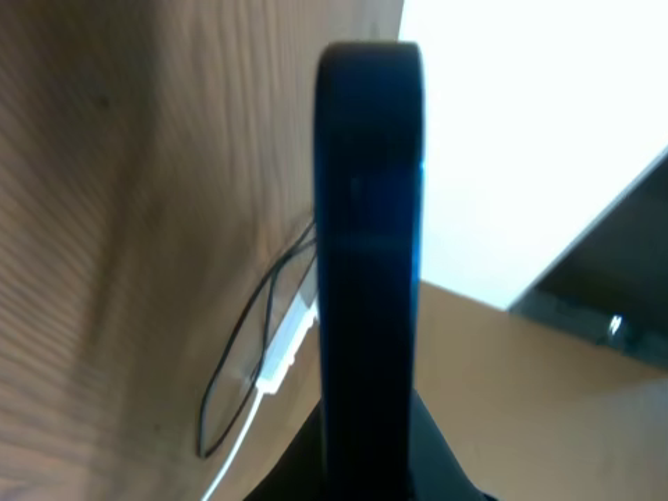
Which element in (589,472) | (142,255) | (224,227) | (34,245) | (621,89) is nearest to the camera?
(34,245)

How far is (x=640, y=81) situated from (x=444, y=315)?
2.122ft

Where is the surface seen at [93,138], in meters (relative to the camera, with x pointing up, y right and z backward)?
(0.041, -0.086, -0.171)

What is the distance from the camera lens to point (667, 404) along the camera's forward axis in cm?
89.6

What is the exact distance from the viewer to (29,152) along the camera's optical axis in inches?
5.88

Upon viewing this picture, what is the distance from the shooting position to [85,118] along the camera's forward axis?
0.537 feet

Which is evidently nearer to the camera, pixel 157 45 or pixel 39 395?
pixel 157 45

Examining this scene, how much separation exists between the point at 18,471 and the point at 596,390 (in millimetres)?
1019

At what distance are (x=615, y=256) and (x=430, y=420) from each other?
238.2 cm

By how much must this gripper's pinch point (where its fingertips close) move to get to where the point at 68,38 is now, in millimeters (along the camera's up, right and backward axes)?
(99, -89, -51)

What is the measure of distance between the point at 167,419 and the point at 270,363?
189 mm

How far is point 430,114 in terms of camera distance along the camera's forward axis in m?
0.622

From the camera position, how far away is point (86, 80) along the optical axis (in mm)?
158

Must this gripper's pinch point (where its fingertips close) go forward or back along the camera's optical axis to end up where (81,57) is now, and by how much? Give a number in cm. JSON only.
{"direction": "forward", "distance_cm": 5.7}

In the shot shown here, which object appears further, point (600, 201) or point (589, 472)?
point (589, 472)

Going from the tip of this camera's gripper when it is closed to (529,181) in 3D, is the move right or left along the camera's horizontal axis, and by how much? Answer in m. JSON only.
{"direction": "right", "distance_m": 0.287}

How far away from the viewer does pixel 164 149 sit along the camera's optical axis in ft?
0.696

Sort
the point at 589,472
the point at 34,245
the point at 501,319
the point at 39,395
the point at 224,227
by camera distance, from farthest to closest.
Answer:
the point at 501,319
the point at 589,472
the point at 224,227
the point at 39,395
the point at 34,245

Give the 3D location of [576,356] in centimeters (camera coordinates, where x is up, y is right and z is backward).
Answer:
(-23.7, 54.0, -95.4)

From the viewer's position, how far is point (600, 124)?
530mm

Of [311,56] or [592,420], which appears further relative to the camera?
[592,420]

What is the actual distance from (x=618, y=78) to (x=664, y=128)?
0.094 meters

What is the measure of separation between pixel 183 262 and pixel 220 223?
0.126 ft

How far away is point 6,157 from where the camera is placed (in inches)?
5.63

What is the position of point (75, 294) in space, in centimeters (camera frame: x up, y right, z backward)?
(-1.8, -10.6, -19.6)

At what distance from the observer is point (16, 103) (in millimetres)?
139

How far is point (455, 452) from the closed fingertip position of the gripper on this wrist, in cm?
89.9
